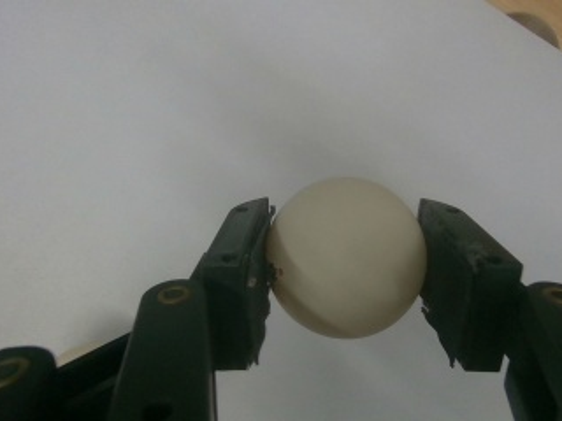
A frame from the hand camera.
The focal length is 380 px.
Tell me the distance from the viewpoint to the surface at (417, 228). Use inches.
The camera is 3.5 in from the surface at (417, 228).
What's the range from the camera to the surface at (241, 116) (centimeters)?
Estimated at 21.8 cm.
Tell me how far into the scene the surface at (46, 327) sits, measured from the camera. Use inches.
7.4 in from the camera.
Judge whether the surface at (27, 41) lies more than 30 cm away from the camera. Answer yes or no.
No
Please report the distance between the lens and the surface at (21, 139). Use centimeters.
Approximately 21.1 cm.
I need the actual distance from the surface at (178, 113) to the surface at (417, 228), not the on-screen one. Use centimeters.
Roughly 16.8 cm.
